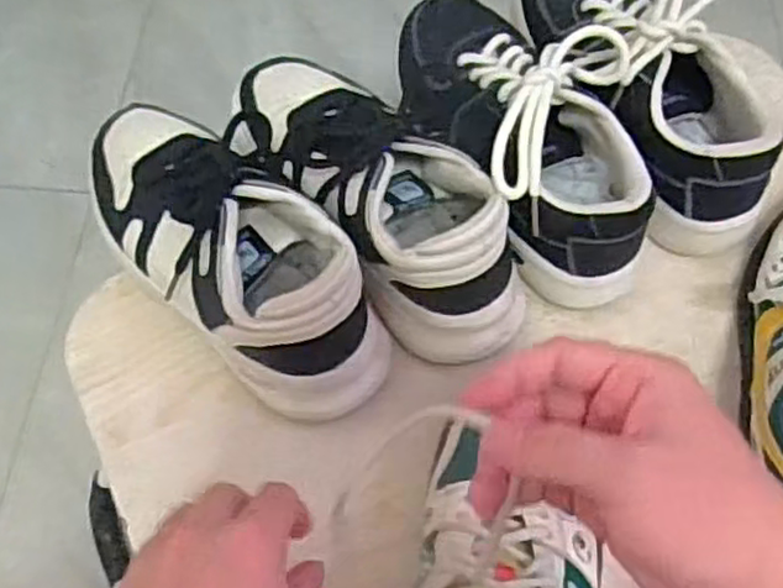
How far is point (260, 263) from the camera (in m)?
0.498
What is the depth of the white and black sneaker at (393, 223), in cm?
56.7
